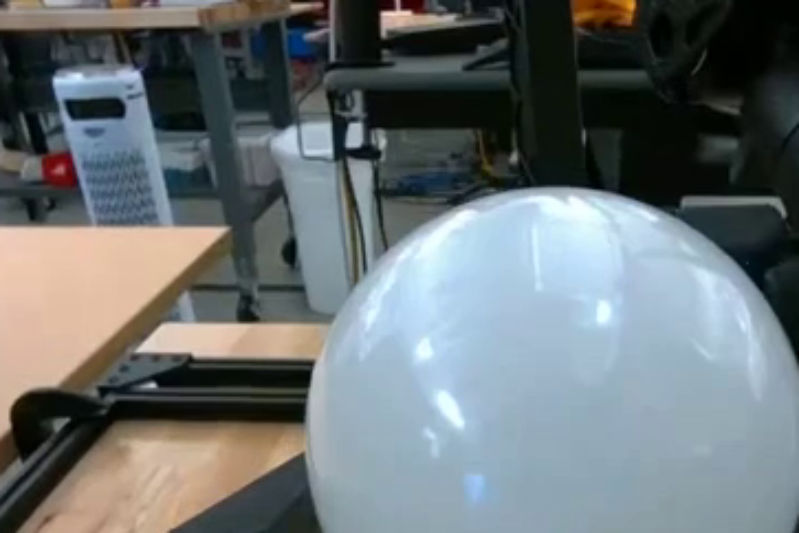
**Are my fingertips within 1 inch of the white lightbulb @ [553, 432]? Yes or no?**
No

